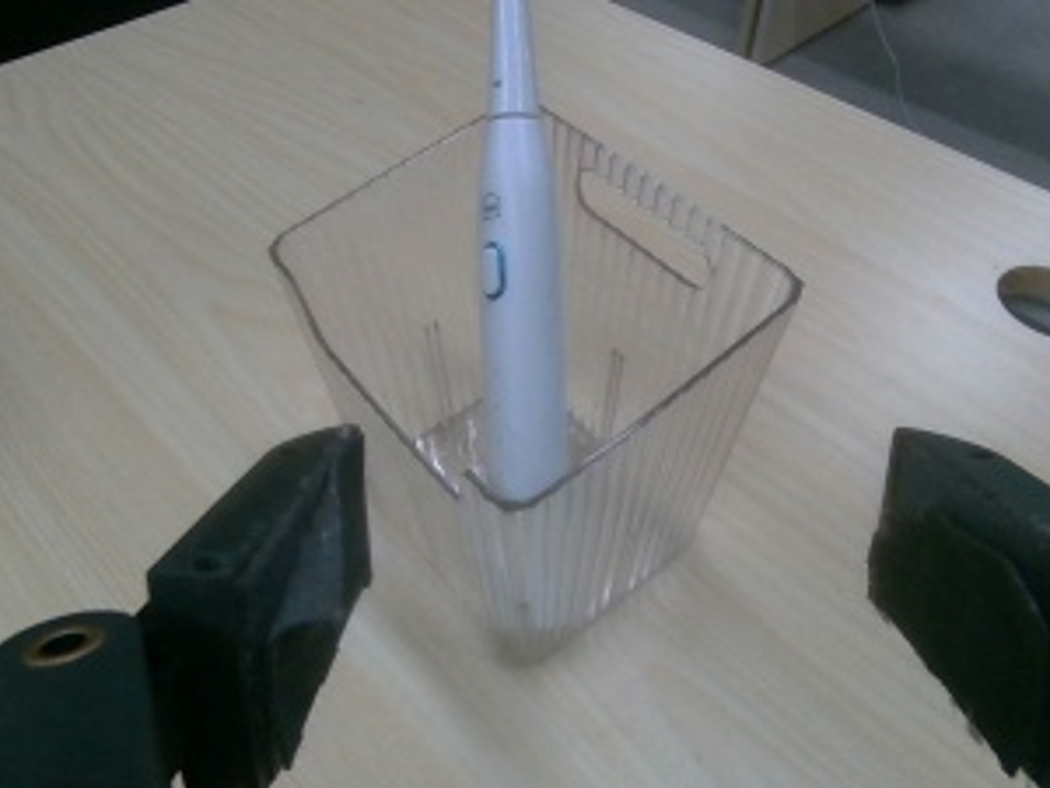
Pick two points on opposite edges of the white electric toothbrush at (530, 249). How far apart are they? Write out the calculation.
True span ≈ 2.1 cm
Edge pixels: (484, 251), (558, 249)
Span in pixels = √((558 − 484)² + (251 − 249)²) = 74 px
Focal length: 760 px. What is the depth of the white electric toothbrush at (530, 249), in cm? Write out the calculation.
Distance = focal length × true span ÷ span in pixels = 760 × 2.1 ÷ 74 = 21.6 cm
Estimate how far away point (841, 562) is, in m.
0.26
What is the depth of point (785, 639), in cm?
24.7
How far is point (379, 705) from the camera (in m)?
0.23
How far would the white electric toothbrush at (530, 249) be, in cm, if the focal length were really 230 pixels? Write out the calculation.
Distance = focal length × true span ÷ span in pixels = 230 × 2.1 ÷ 74 = 6.5 cm
